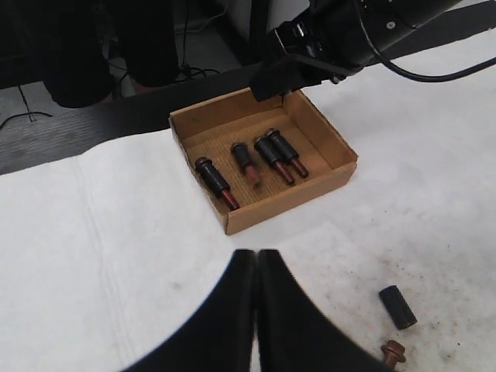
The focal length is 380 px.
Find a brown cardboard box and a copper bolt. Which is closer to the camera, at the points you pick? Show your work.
Brown cardboard box: pixel (207, 127), depth ≈ 47.1 cm
Copper bolt: pixel (393, 350), depth ≈ 31.2 cm
Depths: 31.2 < 47.1
Closer: copper bolt
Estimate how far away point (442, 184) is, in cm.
43.6
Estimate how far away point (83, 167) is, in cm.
42.9
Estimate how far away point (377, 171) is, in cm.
44.5
